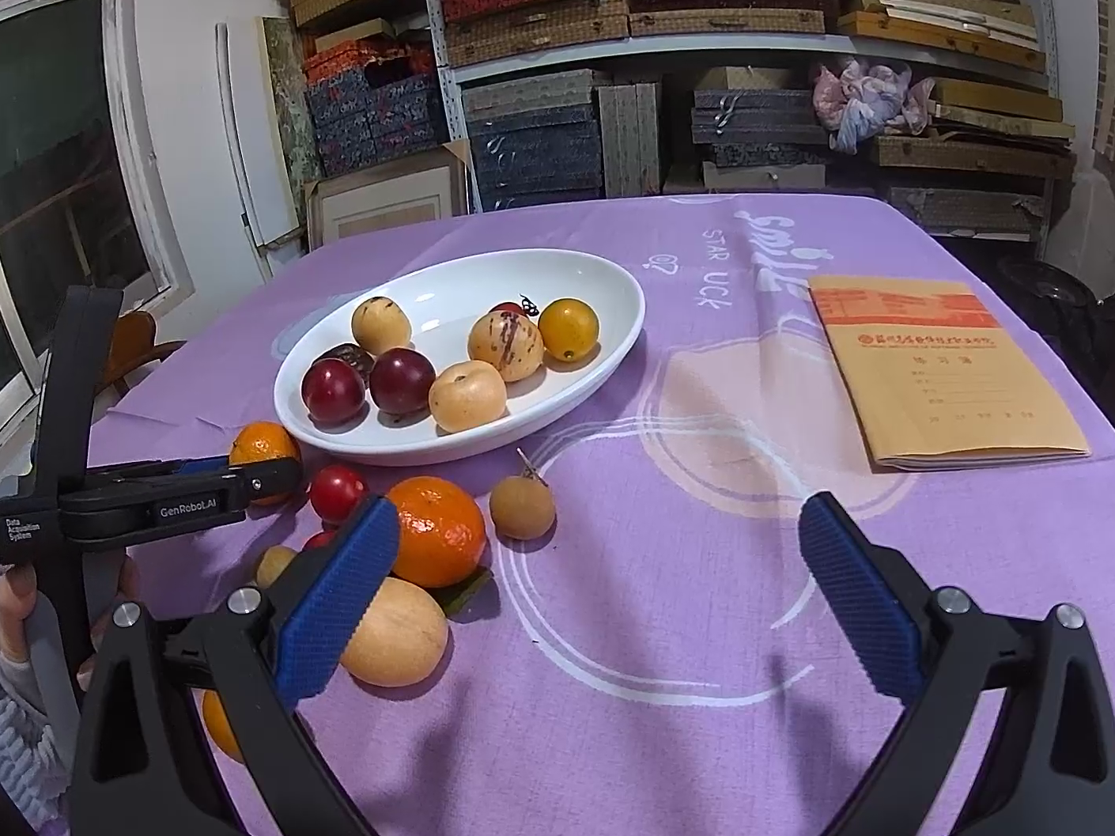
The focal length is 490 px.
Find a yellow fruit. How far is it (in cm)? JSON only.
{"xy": [393, 641], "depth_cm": 13.2}
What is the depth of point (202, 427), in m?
0.306
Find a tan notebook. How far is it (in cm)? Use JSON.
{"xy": [939, 380], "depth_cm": 23.6}
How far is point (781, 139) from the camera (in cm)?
116.1
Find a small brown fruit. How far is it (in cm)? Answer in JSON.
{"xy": [523, 511], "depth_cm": 19.1}
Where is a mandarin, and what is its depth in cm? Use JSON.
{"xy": [440, 539], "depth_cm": 16.6}
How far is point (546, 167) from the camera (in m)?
1.351
